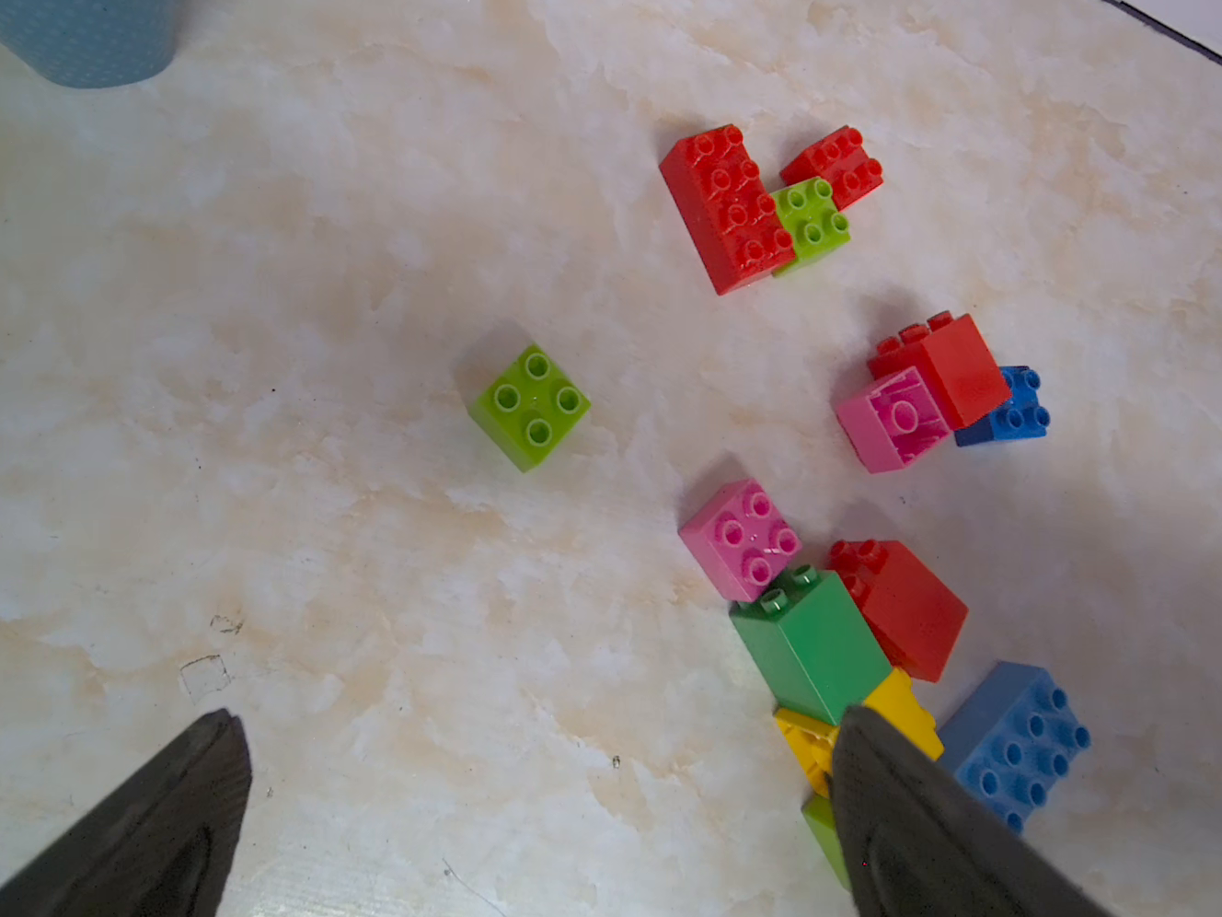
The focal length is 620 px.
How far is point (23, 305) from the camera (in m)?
0.207
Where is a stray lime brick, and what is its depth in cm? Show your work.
Pixel: (528, 407)
Endpoints: (496, 442), (564, 374)
Size in pixels = sqrt((564 - 496)**2 + (442 - 374)**2) = 96 px
True size ~ 3.4 cm
Distance from the camera = focal length * true size / size in pixels = 620 * 3.4 / 96 = 22.0 cm
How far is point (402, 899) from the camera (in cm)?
19.8
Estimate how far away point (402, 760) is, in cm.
20.6
